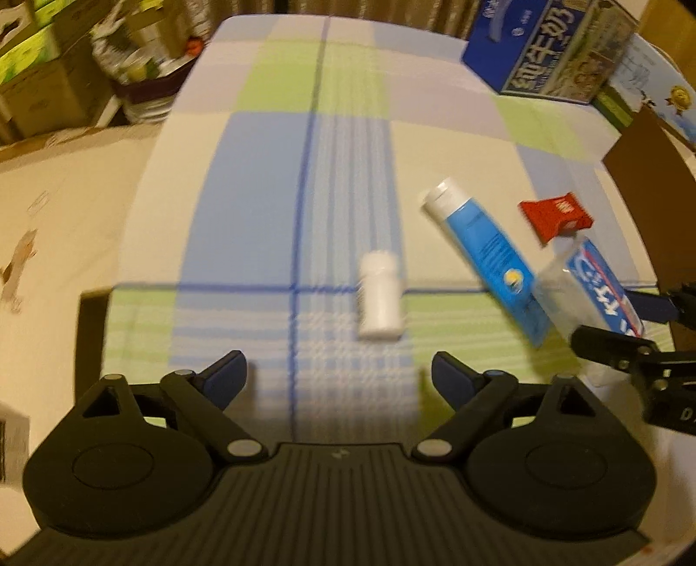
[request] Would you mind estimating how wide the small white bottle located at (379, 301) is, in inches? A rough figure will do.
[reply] about 1 in
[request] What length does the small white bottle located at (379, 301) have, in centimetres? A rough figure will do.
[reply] about 5 cm
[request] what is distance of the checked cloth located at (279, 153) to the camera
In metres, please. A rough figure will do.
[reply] about 0.24 m
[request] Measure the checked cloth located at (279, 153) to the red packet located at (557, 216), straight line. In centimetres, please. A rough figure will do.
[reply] about 24 cm
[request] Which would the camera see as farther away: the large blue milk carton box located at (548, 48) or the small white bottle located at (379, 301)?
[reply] the large blue milk carton box
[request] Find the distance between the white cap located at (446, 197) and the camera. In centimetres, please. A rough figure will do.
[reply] about 21 cm
